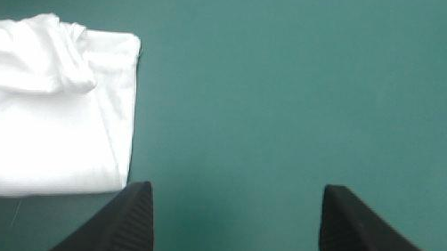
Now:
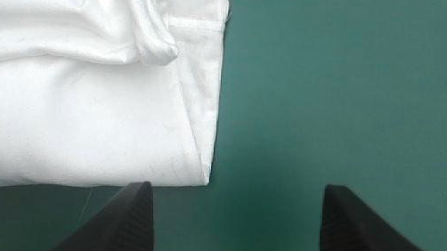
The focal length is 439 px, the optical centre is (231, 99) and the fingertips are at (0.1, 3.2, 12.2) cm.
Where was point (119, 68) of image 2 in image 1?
[44, 97]
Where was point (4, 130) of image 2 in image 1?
out of view
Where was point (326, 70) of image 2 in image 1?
[222, 95]
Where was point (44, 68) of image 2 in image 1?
out of view
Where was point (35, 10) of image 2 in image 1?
out of view
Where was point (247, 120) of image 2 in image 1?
[157, 136]
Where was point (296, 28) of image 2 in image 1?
[198, 62]
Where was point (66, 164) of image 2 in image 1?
out of view
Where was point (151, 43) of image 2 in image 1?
[73, 75]
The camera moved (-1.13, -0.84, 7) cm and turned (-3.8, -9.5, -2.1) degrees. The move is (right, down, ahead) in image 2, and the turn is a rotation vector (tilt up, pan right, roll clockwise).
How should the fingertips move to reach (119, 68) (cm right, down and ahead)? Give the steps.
Same point in image 1: (44, 97)
Lens distortion: small
With the camera's turn undone = (44, 97) rotated by (3.8, 9.5, 2.1) degrees = (125, 63)
Parallax in x = 125 - 119 = 6 px, too small to triangulate
Depth by eye ~ 27.6 cm
Right of the camera = (x - centre x) * depth / focal length = (119 - 231) * 27.6 / 439 = -7.0 cm
Down from the camera = (y - centre y) * depth / focal length = (68 - 99) * 27.6 / 439 = -1.9 cm
From the fingertips = (right, down, depth) - fingertips = (-7.0, -1.9, 27.6) - (0.1, 3.2, 12.2) = (-7.1, -5.1, 15.4) cm
If I closed now, would that point be between the fingertips? no
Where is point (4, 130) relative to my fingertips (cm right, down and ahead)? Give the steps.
Same point in image 1: out of view, so can't triangulate
Depth by eye ~ 26.7 cm
Right of the camera = (x - centre x) * depth / focal length = (4 - 231) * 26.7 / 439 = -13.8 cm
Down from the camera = (y - centre y) * depth / focal length = (130 - 99) * 26.7 / 439 = 1.9 cm
From the fingertips = (right, down, depth) - fingertips = (-13.8, 1.9, 26.7) - (0.1, 3.2, 12.2) = (-13.9, -1.3, 14.5) cm
If I closed now, would that point be between the fingertips? no
